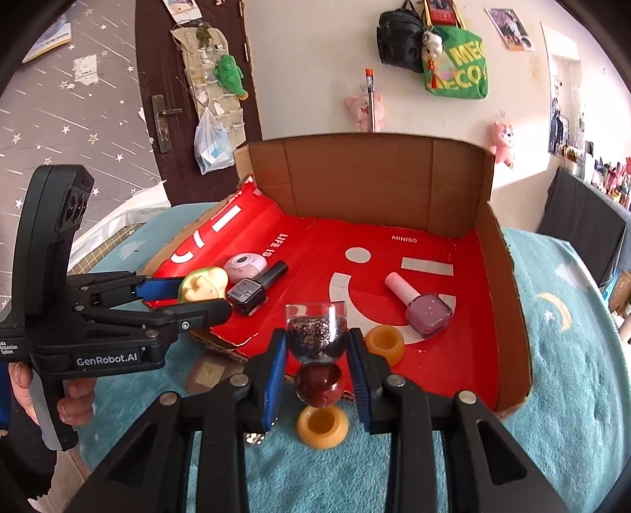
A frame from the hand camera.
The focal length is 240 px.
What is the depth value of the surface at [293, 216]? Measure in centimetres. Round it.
40 centimetres
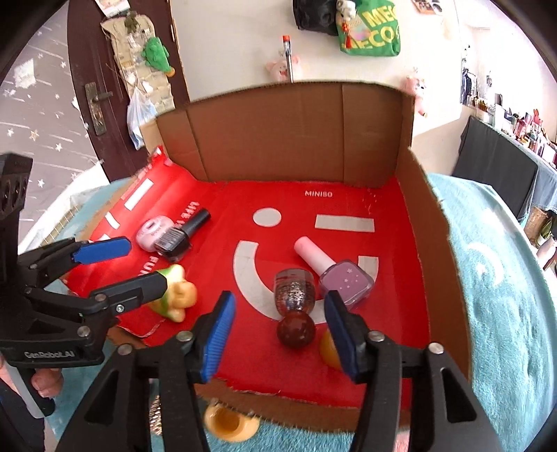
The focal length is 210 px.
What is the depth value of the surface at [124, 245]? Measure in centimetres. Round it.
16 centimetres
